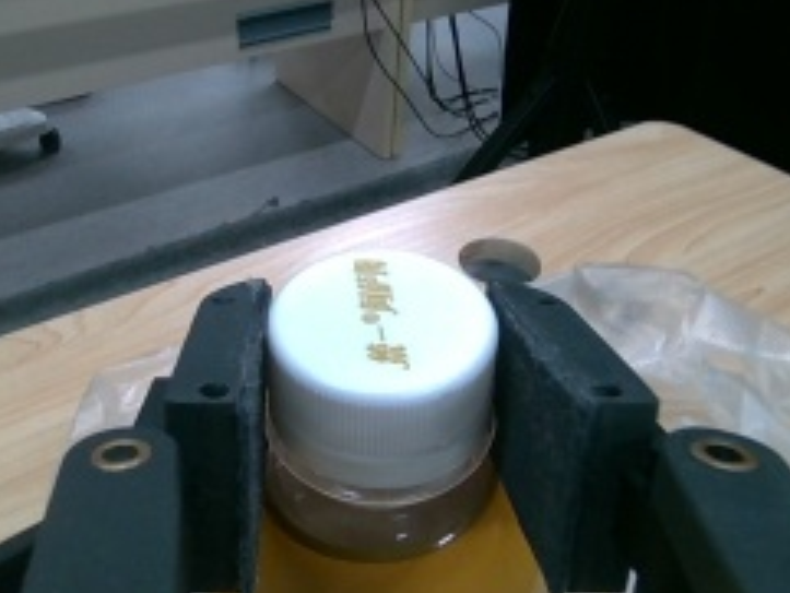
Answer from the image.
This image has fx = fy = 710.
### In this image, is the white cap @ [381, 319] narrower than 5 cm? Reply YES or NO.
YES.

